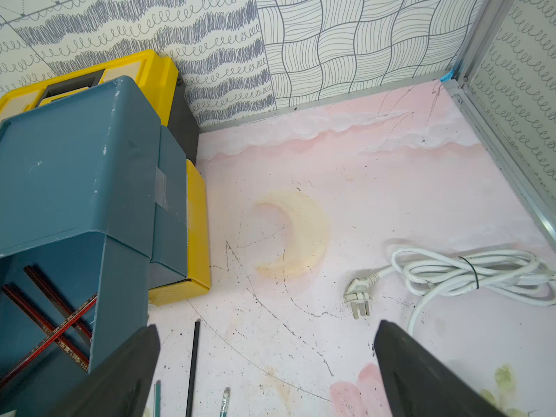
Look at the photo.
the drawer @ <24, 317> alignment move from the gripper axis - left: 0.249 meters / down: 0.117 meters
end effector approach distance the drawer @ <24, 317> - 0.102 meters
